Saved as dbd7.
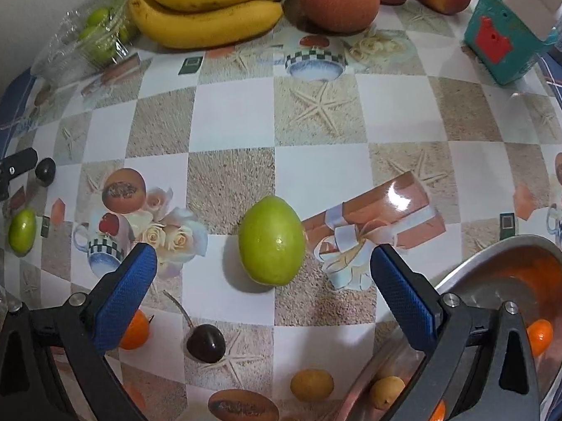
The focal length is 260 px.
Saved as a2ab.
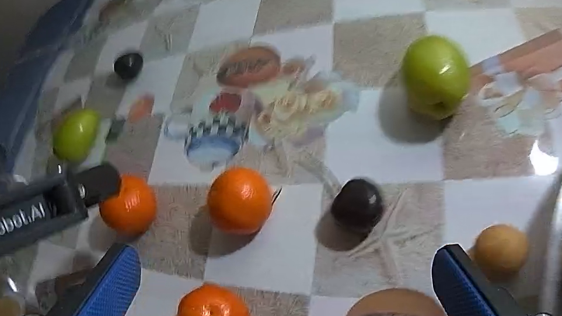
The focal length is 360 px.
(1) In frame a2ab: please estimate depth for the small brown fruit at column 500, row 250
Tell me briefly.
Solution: The small brown fruit at column 500, row 250 sits about 12.9 cm away.
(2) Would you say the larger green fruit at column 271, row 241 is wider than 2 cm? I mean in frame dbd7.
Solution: yes
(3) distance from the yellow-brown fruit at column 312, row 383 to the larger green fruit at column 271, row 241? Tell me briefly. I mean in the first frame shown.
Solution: That's roughly 9.5 cm.
